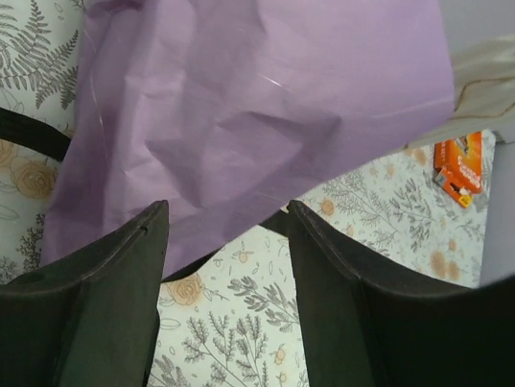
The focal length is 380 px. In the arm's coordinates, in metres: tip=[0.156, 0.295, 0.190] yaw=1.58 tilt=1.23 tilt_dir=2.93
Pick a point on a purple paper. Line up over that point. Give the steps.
Purple paper: at (259, 70)
Spot straight below the gripper: (110, 241)
Offset right in the image: about 0.018 m
Offset up in the image: about 0.067 m
Image right, in the arm's axes = (cos(yaw), sin(yaw)) = (cos(1.58), sin(1.58)) = (-0.009, 1.000)
Image up, in the arm's axes = (-sin(yaw), cos(yaw)) = (-1.000, -0.009)
Move = offset right * image right + offset up * image up = 0.018 * (-0.009, 1.000) + 0.067 * (-1.000, -0.009) = (-0.067, 0.017) m
Target = tip + move = (0.156, 0.295) + (-0.067, 0.017) = (0.089, 0.312) m
Length of the move = sqrt((-0.067)^2 + 0.017^2) = 0.069 m
Already lined up (within 0.02 m)? 0.069 >= 0.02, so no
